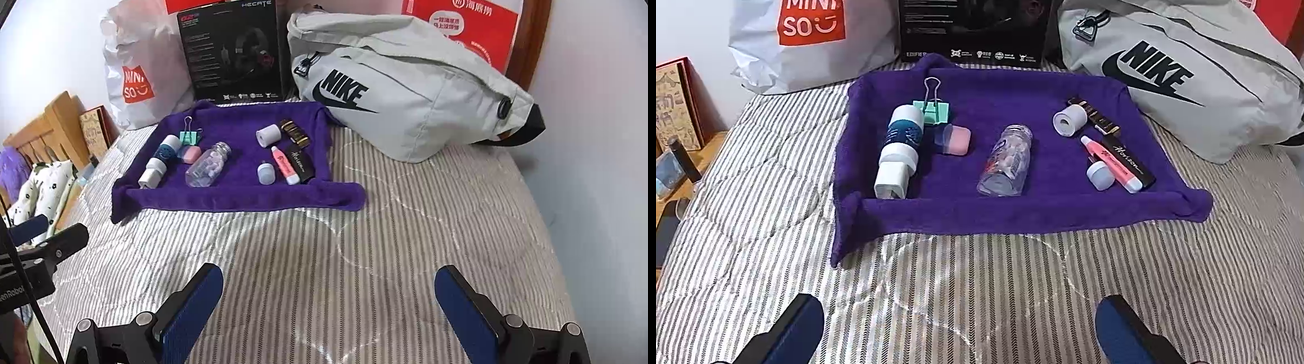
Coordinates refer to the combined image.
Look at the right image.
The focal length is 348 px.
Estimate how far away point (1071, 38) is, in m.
0.442
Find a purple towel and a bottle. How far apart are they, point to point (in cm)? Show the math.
Purple towel: at (1022, 206), depth ≈ 28.3 cm
Bottle: at (1006, 159), depth ≈ 31.1 cm
Offset across the image ≈ 4.3 cm
Depth offset = 31.1 - 28.3 = 2.8 cm
Total distance = √(offset across the image² + depth offset²) = √(4.3² + 2.8²) = 5.1 cm
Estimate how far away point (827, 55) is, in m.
0.391
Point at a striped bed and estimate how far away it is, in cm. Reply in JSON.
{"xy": [965, 317], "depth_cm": 25.8}
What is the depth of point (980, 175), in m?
0.343
